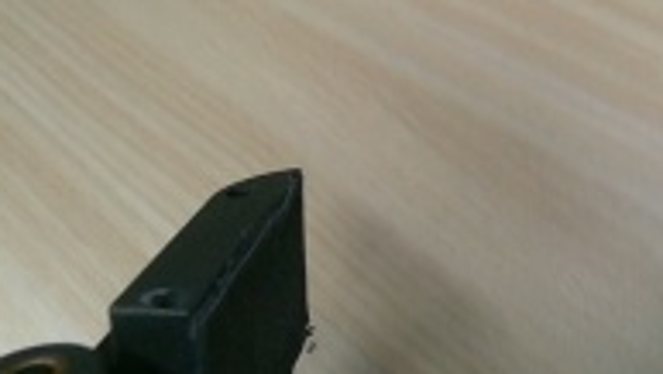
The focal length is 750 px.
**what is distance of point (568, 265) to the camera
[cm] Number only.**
11.7

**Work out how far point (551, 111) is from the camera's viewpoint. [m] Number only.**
0.131

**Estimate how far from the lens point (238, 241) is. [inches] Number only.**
3.1

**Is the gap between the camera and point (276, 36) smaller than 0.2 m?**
yes

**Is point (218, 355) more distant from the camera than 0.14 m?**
no

